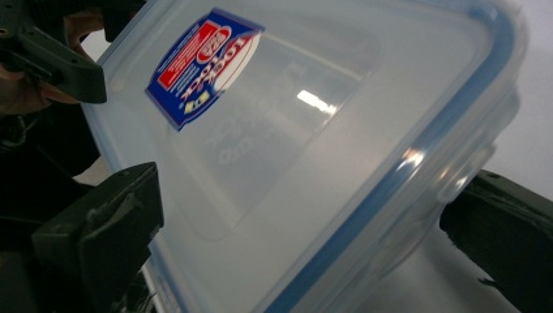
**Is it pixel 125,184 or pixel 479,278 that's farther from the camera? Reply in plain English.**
Comparing pixel 479,278 and pixel 125,184, the more distant object is pixel 479,278.

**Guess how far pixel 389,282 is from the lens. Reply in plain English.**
Looking through the camera, pixel 389,282 is about 12 centimetres away.

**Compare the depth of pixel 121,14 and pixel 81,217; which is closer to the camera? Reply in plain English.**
Of pixel 121,14 and pixel 81,217, the lower depth value goes to pixel 81,217.

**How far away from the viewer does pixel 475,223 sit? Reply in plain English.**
The camera is separated from pixel 475,223 by 8 centimetres.

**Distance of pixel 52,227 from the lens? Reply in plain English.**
Pixel 52,227 sits 6 centimetres from the camera.

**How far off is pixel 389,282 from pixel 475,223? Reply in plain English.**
The straight-line distance between pixel 475,223 and pixel 389,282 is 6 centimetres.

